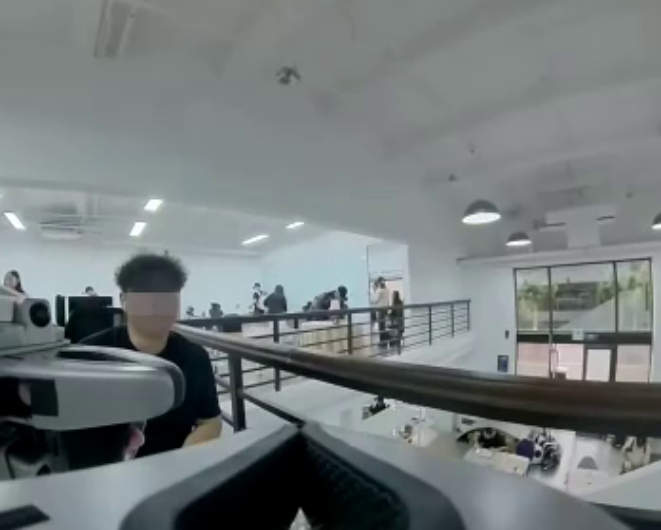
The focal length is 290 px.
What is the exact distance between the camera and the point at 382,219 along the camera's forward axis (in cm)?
438.0

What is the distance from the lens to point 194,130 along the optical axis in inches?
96.19

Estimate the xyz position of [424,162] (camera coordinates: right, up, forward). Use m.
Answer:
(1.591, 1.732, 4.646)

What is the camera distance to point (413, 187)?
15.865 feet

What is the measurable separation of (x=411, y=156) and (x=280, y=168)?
241.0 centimetres

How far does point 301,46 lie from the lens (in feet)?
7.846

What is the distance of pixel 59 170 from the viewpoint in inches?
66.28

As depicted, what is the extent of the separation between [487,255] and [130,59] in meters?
7.176

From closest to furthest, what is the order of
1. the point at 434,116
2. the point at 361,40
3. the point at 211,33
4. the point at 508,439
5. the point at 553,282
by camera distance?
the point at 211,33 → the point at 361,40 → the point at 434,116 → the point at 508,439 → the point at 553,282

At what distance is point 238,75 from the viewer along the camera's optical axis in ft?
8.603

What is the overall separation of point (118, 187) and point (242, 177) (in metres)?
1.211

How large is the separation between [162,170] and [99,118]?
721 mm

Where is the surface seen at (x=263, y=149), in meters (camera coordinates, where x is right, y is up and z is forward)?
(-0.716, 1.271, 2.958)

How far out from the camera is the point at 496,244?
247.77 inches

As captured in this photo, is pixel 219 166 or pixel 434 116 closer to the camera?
pixel 219 166

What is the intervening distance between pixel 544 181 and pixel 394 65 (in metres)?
3.861

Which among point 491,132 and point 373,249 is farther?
point 373,249

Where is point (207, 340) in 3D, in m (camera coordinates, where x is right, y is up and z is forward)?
(-0.561, -0.347, 1.208)

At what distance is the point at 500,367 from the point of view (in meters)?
5.995

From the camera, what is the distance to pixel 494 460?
382.5 centimetres

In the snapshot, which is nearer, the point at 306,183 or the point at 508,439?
the point at 306,183

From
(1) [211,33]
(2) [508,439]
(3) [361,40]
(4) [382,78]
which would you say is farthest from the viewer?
(2) [508,439]

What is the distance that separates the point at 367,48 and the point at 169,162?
218.8 centimetres
